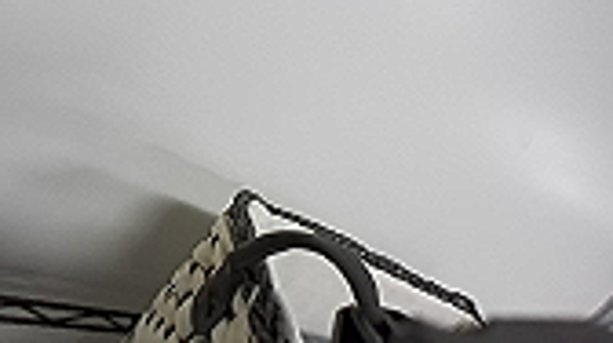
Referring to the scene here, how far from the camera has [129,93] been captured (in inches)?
11.09

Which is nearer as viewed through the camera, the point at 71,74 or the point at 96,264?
the point at 71,74

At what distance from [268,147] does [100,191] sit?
170 millimetres

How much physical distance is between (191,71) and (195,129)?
5.6cm

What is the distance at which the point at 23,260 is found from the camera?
306 millimetres

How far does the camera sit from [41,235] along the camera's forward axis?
305 millimetres

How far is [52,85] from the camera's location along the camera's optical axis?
255mm

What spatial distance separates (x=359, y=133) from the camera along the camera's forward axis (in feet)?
1.304

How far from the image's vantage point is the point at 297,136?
37.1 centimetres

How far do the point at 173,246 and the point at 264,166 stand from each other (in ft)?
0.444

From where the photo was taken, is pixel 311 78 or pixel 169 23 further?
pixel 311 78

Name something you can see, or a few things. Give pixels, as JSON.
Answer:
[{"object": "black loop handle", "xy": [301, 268]}]

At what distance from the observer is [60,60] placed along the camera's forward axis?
249mm

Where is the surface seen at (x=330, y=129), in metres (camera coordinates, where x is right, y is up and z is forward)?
(0.033, 0.060, 0.383)

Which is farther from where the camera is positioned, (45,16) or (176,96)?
(176,96)

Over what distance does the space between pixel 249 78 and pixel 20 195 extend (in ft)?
0.746

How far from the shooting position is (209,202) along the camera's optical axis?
0.362 meters

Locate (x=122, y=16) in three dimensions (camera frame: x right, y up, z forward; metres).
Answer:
(-0.140, 0.127, 0.252)
